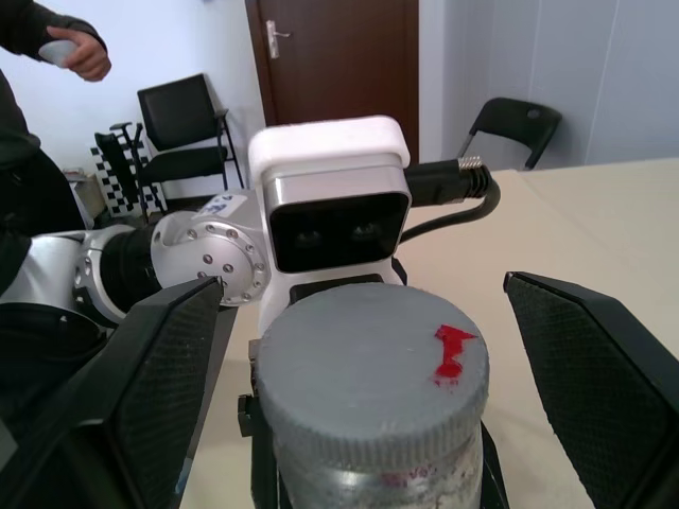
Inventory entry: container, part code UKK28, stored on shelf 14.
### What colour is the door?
dark brown

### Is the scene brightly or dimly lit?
brightly lit

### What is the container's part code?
UKK28

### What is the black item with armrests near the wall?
a chair

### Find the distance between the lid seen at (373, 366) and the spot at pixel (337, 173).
approx 5.8cm

